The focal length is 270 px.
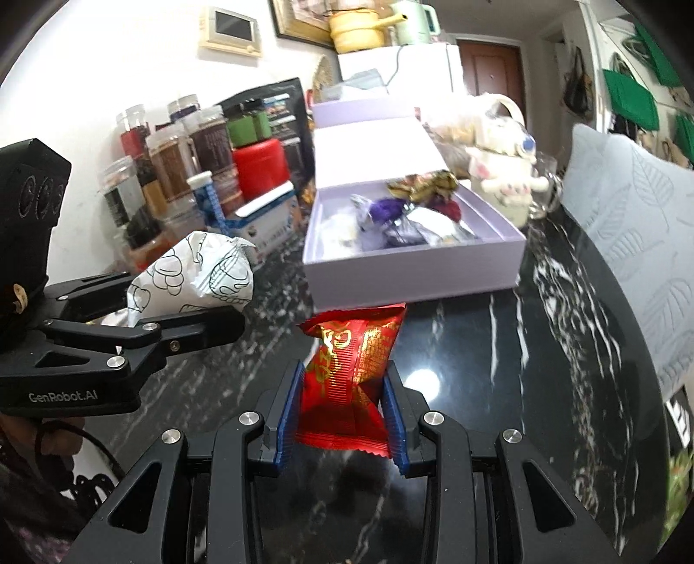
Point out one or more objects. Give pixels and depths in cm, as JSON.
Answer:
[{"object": "red packet", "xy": [347, 369], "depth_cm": 9.7}]

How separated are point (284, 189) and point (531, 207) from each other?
401 millimetres

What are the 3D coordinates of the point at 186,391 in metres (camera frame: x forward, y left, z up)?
(0.208, 0.145, -0.090)

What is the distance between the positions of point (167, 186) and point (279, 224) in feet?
0.59

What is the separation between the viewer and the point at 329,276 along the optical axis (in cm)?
23.9

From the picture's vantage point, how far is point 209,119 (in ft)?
0.92

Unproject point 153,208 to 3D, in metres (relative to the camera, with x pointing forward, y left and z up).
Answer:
(0.307, 0.277, 0.129)

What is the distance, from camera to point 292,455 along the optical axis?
158mm

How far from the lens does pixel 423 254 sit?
0.736 ft

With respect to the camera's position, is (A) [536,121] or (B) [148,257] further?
(A) [536,121]

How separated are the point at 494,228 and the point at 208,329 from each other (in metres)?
0.31

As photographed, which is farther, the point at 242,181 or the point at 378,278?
the point at 242,181

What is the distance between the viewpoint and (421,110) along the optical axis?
1.558ft

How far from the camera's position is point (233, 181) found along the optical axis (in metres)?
0.35

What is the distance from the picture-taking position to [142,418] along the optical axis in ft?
0.61

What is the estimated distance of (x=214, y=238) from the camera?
0.392 feet

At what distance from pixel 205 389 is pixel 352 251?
23.6 cm

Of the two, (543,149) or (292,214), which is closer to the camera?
(292,214)
